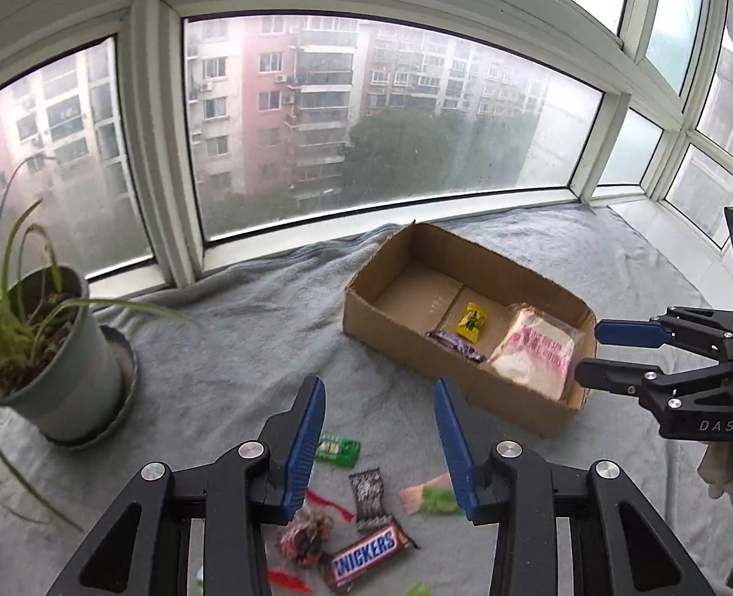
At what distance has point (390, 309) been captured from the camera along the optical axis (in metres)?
0.384

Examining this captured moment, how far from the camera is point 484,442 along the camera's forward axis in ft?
0.257

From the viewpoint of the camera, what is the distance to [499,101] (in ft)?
1.502

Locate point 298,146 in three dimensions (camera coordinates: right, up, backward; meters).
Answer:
(-0.085, 0.185, -0.378)

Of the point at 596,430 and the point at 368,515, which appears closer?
the point at 368,515

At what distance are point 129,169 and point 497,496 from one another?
40.7cm

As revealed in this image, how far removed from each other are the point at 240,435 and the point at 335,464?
8.6 centimetres

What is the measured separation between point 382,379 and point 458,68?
0.426 meters

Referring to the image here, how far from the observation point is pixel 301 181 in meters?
0.416

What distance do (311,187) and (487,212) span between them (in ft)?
1.079

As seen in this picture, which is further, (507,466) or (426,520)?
(426,520)

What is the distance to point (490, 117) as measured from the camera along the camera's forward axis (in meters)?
0.478

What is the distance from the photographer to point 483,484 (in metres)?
0.067

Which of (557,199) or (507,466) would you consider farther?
(557,199)

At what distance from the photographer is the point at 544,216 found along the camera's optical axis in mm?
622

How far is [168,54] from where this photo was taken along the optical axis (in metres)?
0.201

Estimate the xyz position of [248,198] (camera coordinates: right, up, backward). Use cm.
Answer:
(-14.8, 12.5, -39.3)

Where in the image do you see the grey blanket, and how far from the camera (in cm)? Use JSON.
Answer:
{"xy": [255, 362], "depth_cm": 31.9}
